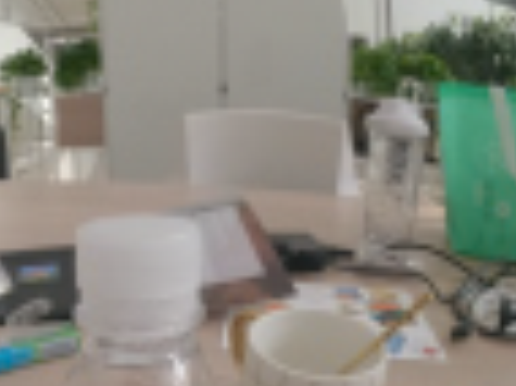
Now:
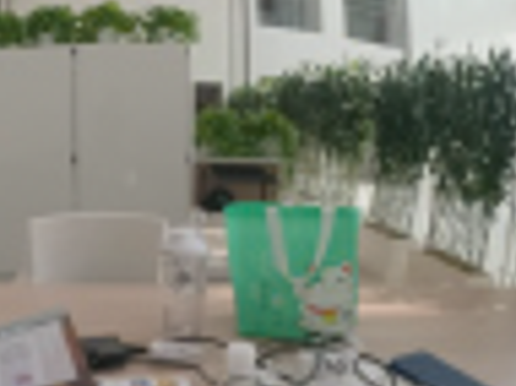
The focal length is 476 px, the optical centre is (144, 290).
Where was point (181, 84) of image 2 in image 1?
[335, 14]
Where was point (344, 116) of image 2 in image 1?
[496, 72]
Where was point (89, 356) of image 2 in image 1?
[278, 250]
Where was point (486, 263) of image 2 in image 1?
out of view
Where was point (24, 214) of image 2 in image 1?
[169, 145]
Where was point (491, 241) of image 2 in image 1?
out of view
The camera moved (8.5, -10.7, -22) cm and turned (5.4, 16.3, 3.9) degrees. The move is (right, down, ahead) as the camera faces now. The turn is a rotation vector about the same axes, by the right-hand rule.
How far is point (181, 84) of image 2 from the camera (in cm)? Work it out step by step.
Same point in image 1: (335, 14)
Lens distortion: too large to triangulate
Estimated depth ≈ 292.6 cm
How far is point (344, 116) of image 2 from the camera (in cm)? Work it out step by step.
Same point in image 1: (496, 72)
Lens distortion: too large to triangulate
Estimated depth ≈ 409.0 cm
